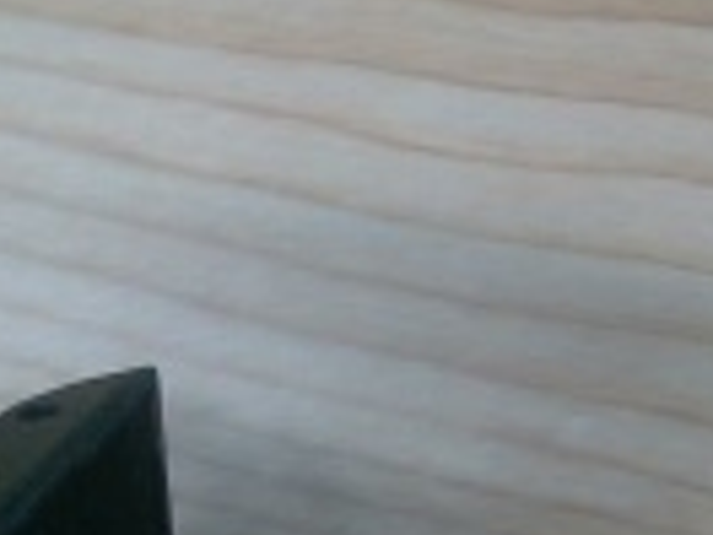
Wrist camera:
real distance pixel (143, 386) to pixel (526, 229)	5 centimetres
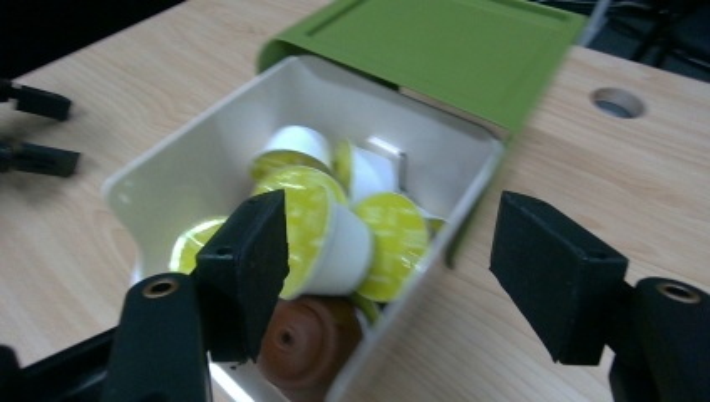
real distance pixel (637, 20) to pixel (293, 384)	222 centimetres
